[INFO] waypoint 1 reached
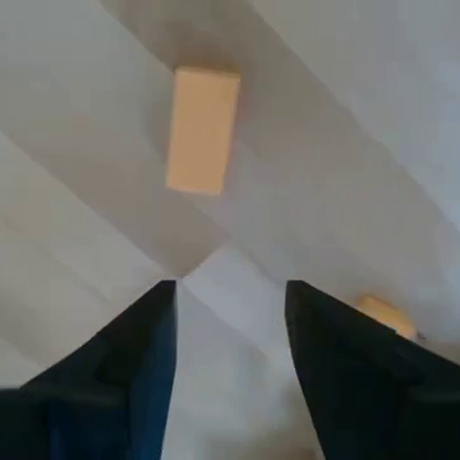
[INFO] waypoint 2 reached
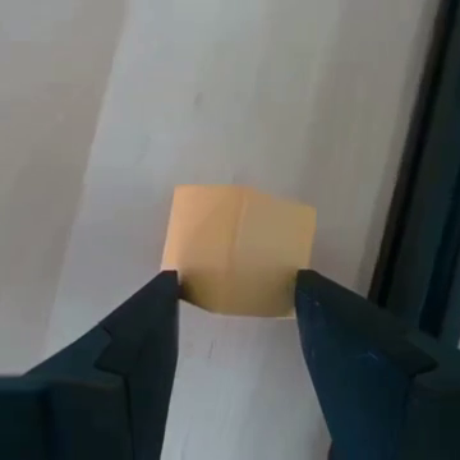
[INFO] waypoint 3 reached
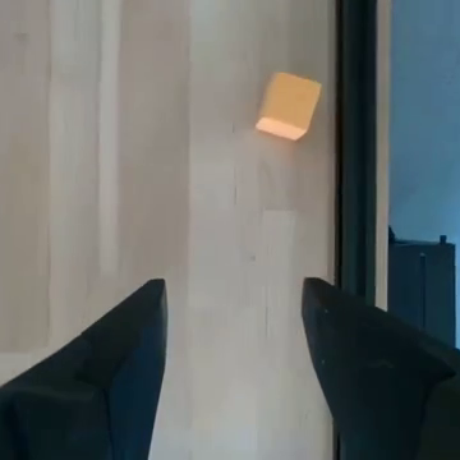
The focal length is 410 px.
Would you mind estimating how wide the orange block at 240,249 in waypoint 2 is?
39 millimetres.
